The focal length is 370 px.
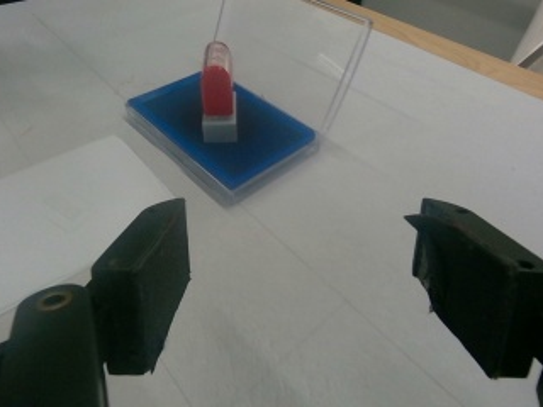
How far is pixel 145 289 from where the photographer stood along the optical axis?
71 mm

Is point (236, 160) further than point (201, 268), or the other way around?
point (236, 160)

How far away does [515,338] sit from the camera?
7.1 cm

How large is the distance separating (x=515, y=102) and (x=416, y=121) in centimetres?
10.7

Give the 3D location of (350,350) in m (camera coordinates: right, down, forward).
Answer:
(0.039, 0.073, 0.182)

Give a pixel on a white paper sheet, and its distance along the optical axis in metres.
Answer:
(4, 229), 0.221 metres

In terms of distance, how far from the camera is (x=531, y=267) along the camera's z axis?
0.226 feet

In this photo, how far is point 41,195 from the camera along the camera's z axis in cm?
24.1

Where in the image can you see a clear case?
[250,134]

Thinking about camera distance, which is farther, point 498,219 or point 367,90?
point 367,90

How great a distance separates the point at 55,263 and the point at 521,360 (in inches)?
8.59

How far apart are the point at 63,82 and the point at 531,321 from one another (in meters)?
0.388

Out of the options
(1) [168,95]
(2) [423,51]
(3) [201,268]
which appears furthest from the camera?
(2) [423,51]

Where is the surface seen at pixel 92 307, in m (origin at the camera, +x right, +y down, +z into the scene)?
(-0.032, 0.018, 0.065)

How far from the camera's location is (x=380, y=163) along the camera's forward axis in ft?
0.907

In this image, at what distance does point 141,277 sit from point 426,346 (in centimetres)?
16.5

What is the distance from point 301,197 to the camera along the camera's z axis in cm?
25.0

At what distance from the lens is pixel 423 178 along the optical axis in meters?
0.267

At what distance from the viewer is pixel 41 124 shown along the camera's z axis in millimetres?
296
